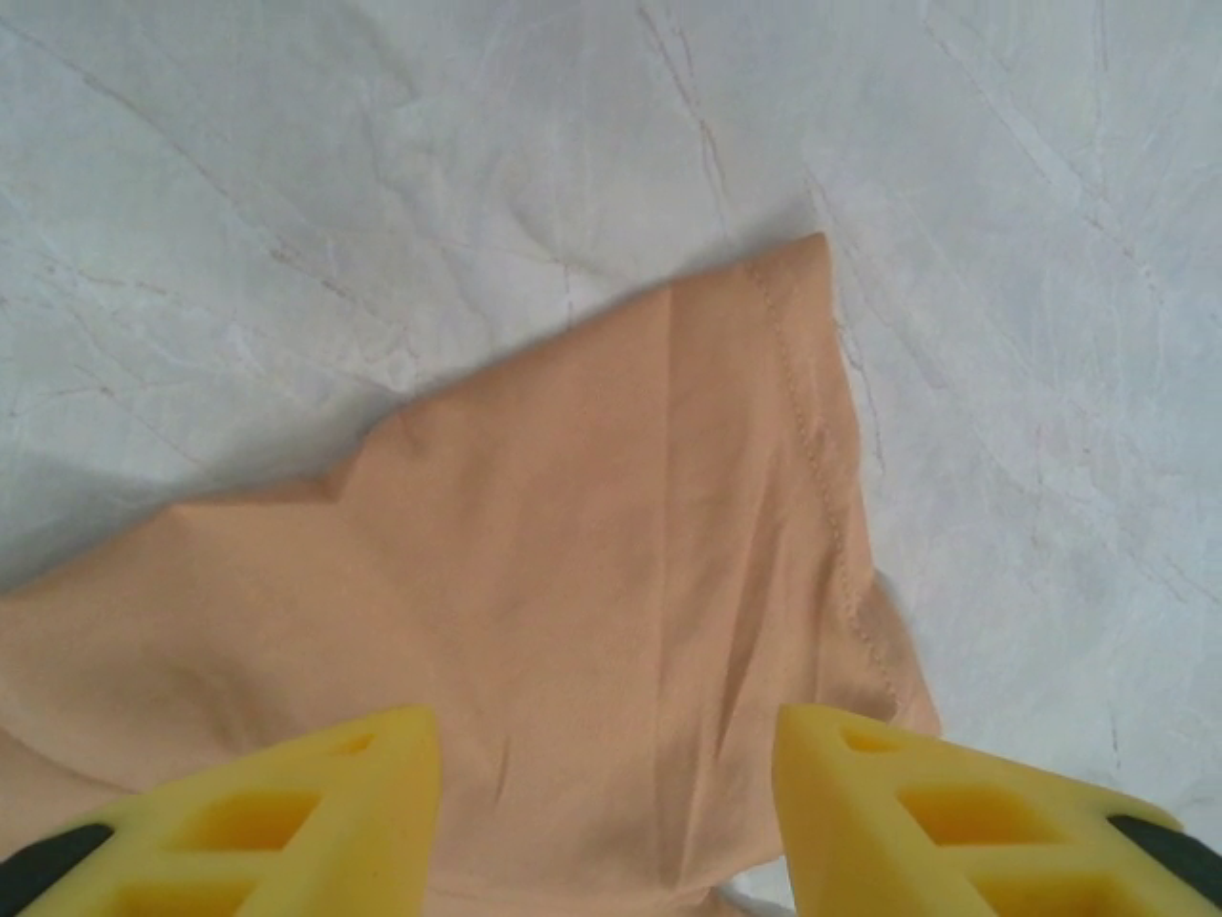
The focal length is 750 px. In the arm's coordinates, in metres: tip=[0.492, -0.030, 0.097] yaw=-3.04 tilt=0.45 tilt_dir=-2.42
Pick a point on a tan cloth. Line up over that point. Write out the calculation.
Tan cloth: pixel (596, 553)
Going straight down, the gripper lands at: (476, 564)
Gap right in the image ≈ 0.027 m
Gap up in the image ≈ 0.000 m
Image right, in the arm's axes = (cos(yaw), sin(yaw)) = (cos(-3.04), sin(-3.04)) = (-0.995, -0.101)
Image up, in the arm's axes = (-sin(yaw), cos(yaw)) = (0.101, -0.995)
Move = gap right × image right + gap up × image up = 0.027 × (-0.995, -0.101) + 0.000 × (0.101, -0.995) = (-0.027, -0.003) m
New position = tip + move = (0.492, -0.030) + (-0.027, -0.003) = (0.465, -0.033) m
Distance to move = √((-0.027)² + (-0.003)²) = 0.027 m
Lined up to begin with (within 0.02 m)? 0.027 ≥ 0.02, so no
